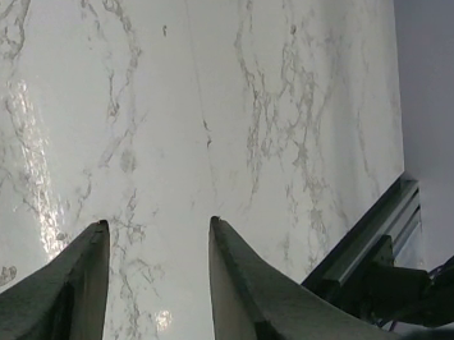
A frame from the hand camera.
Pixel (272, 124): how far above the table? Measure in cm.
It's 0.0 cm up.

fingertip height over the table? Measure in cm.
I'd estimate 9.6 cm.

